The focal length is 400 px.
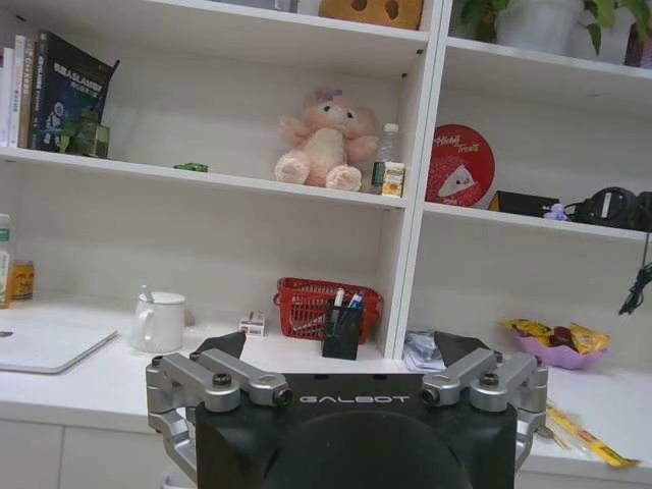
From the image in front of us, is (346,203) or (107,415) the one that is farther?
(346,203)

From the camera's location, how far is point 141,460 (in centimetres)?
51.7

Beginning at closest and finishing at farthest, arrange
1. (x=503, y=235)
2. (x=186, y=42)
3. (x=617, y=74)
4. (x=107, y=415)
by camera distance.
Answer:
(x=107, y=415), (x=617, y=74), (x=186, y=42), (x=503, y=235)

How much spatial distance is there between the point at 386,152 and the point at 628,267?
79.2 cm

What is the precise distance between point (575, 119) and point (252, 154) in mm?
886

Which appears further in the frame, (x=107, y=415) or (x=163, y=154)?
(x=163, y=154)

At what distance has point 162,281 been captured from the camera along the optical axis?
1.071 metres

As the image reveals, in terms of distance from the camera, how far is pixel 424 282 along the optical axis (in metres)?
1.101

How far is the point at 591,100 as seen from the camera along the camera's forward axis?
3.297 ft

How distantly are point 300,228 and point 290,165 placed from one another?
0.262 meters

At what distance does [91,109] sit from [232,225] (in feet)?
1.398

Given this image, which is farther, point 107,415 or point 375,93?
point 375,93

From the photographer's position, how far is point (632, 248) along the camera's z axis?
111.7cm

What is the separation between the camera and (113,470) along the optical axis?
0.516m

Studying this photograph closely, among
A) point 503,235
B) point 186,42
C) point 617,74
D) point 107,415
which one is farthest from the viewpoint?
point 503,235

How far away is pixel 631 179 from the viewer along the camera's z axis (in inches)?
43.42

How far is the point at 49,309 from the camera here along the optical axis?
2.962 ft

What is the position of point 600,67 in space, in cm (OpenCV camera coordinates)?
(59.4, -38.5, 83.8)

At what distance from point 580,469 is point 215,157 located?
980 mm

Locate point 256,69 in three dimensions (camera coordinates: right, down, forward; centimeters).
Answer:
(-17.0, -47.0, 104.0)

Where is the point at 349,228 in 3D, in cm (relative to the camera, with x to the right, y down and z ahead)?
(7.8, -5.4, 108.0)

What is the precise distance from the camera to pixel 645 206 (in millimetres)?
903

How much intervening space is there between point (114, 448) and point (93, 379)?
123 millimetres
